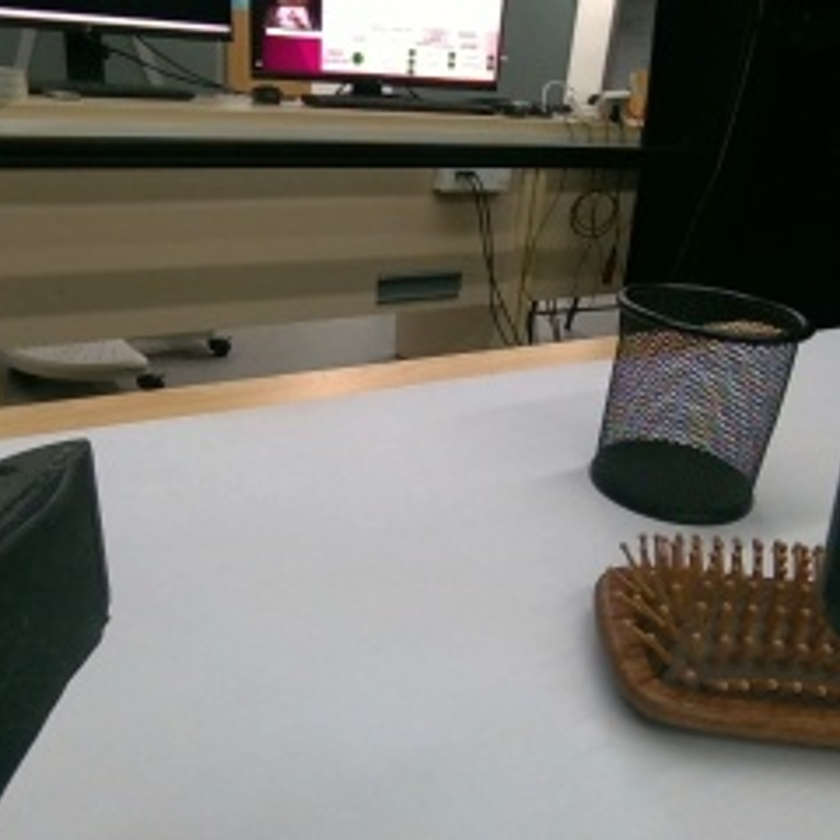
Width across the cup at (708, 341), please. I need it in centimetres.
Around 7.6 cm across.
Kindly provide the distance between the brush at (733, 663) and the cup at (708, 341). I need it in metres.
That's roughly 0.143 m.
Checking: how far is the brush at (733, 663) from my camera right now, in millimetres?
Somewhere near 249 mm.
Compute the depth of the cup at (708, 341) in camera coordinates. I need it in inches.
Depth: 13.0 in.
